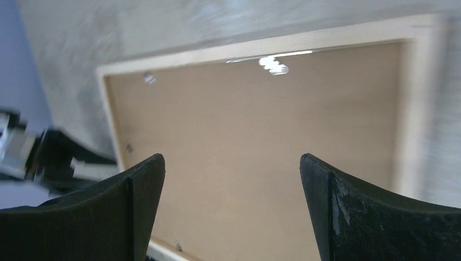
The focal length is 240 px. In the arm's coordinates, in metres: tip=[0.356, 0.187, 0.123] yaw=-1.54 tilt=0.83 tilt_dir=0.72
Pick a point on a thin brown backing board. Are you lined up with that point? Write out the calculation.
Thin brown backing board: pixel (232, 119)
Where the gripper would land if lowered straight down: (297, 123)
Gap right in the image ≈ -0.077 m
Gap up in the image ≈ -0.006 m
Image right, in the arm's axes = (cos(yaw), sin(yaw)) = (cos(-1.54), sin(-1.54)) = (0.031, -1.000)
Image up, in the arm's axes = (-sin(yaw), cos(yaw)) = (1.000, 0.031)
Move = gap right × image right + gap up × image up = -0.077 × (0.031, -1.000) + (-0.006) × (1.000, 0.031) = (-0.008, 0.077) m
Target = tip + move = (0.356, 0.187) + (-0.008, 0.077) = (0.348, 0.264) m
Length of the move = √((-0.008)² + 0.077²) = 0.077 m
Lined up (within 0.02 m)? 0.077 ≥ 0.02, so no
